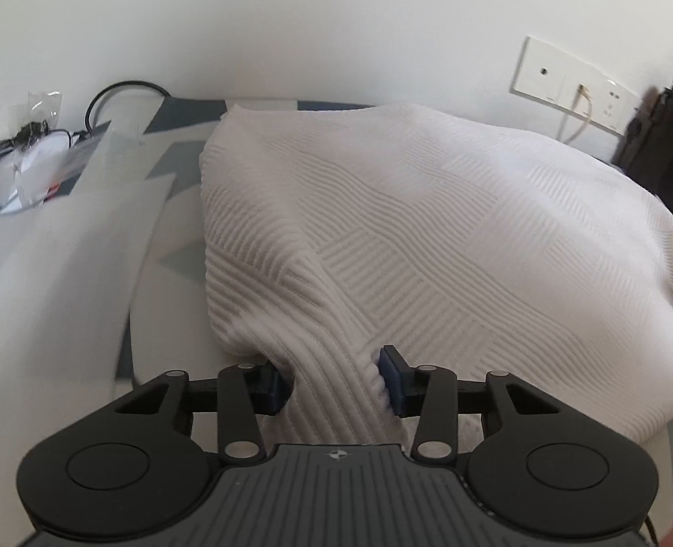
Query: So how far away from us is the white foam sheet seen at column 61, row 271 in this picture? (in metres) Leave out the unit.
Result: 0.191
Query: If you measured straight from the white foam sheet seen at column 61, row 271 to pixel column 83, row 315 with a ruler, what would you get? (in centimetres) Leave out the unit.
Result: 5.9
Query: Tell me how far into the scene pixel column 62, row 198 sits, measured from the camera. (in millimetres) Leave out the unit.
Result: 248
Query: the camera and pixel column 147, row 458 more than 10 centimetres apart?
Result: Nope
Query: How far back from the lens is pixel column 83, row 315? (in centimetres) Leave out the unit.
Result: 17.1
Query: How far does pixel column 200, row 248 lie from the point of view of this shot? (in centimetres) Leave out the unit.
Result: 21.4
